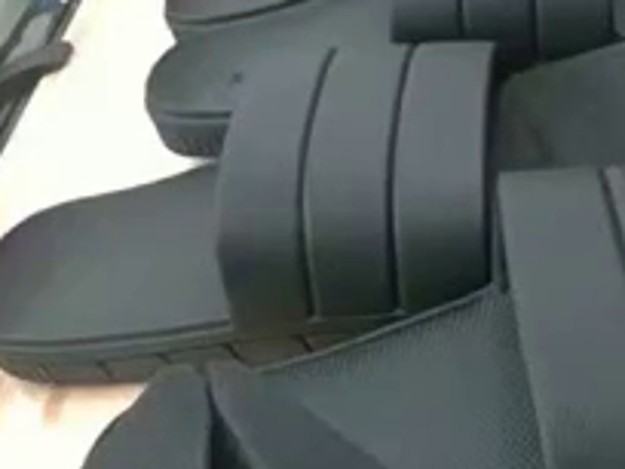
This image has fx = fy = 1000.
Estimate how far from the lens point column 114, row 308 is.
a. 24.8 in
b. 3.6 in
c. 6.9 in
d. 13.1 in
d.
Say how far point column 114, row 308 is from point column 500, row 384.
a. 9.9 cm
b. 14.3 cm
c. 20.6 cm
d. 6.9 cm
b.
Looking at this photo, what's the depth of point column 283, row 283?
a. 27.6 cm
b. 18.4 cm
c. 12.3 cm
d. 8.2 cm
a.
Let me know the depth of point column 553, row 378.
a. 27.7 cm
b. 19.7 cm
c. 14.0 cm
b.
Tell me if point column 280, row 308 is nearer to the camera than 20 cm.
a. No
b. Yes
a.
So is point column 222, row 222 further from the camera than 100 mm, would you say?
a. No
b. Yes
b.
